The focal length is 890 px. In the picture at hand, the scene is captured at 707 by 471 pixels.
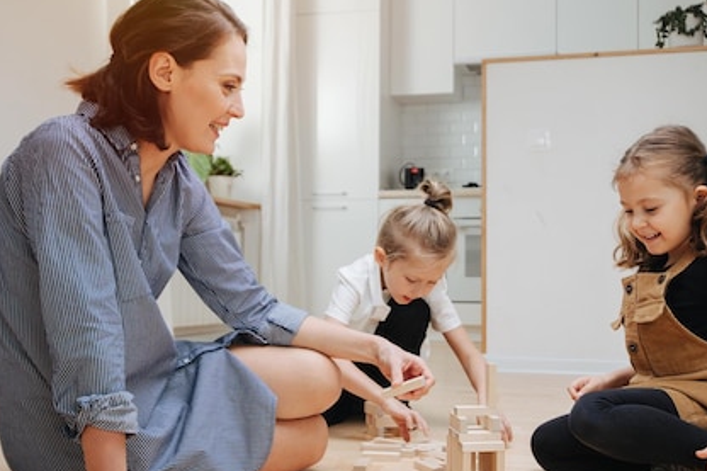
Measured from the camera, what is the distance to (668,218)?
158 centimetres

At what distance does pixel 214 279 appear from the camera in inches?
64.3

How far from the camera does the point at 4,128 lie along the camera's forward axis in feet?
10.8

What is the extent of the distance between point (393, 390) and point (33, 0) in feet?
8.36

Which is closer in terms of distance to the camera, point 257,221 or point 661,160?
point 661,160

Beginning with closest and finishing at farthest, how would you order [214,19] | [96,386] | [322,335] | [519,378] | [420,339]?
[96,386], [214,19], [322,335], [420,339], [519,378]

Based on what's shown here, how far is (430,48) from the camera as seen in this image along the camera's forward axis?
19.0 ft

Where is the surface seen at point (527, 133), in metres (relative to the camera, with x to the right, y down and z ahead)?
(0.72, -0.42, 3.64)

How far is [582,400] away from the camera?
1556mm

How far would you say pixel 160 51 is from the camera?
4.38 feet

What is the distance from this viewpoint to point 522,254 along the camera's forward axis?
3634mm

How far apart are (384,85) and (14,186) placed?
14.9 ft

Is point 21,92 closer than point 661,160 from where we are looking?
No

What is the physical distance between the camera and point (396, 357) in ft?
5.20

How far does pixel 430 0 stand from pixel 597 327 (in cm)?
298

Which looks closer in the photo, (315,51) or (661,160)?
(661,160)

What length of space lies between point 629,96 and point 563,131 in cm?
29

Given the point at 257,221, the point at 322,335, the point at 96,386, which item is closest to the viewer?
the point at 96,386

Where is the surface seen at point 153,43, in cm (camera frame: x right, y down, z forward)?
(-30, -29, 134)

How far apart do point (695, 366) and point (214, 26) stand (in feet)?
3.35

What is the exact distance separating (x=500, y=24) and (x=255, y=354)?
449 centimetres

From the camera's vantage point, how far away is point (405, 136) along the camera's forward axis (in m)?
6.20

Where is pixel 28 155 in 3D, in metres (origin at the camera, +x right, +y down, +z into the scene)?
(-0.47, -0.11, 1.30)
